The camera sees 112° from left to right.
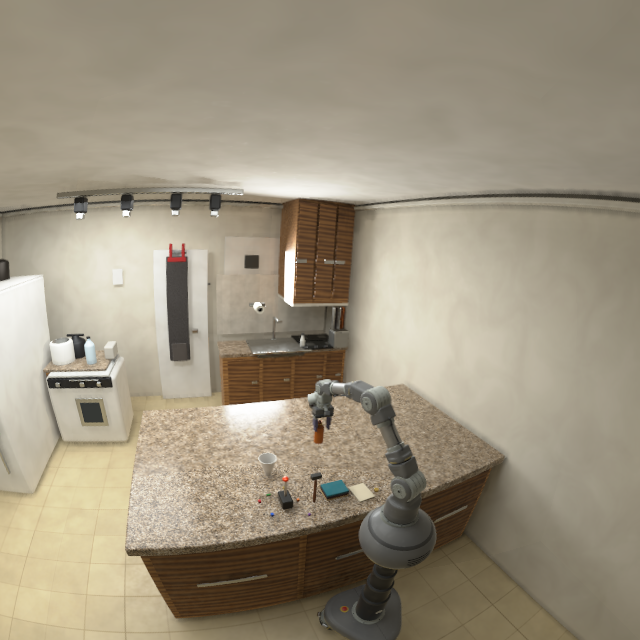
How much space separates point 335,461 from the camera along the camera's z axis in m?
1.912

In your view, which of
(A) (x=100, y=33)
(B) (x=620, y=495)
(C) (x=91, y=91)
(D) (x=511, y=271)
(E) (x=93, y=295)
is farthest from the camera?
(E) (x=93, y=295)

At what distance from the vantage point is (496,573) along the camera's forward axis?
173.1cm

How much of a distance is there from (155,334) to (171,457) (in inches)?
105.40

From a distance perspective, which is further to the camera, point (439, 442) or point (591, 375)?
point (439, 442)

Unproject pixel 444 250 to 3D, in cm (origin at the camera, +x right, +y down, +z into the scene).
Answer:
(103.0, -57.5, 253.1)

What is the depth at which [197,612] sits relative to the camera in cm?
134.5

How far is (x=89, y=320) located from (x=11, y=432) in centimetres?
208.4

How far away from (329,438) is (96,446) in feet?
8.966

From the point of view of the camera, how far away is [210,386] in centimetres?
436.6

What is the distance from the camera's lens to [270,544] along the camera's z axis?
4.474 feet

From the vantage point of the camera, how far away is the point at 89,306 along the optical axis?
356.7 centimetres

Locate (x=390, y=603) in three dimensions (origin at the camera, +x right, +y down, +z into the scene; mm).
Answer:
(426, 1714, 1419)

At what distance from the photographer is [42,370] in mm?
2619

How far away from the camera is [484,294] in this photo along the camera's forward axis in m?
2.162

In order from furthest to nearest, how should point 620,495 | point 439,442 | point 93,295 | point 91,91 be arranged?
point 93,295 > point 439,442 > point 620,495 > point 91,91

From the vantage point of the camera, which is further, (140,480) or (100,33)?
(140,480)

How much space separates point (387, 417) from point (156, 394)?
4059mm

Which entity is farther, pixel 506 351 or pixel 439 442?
pixel 439 442

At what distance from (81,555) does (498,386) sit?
11.135 ft

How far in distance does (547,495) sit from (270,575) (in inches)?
70.64

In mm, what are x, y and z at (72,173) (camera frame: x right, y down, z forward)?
(-1699, -1005, 1632)

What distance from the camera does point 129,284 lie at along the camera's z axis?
3725 mm
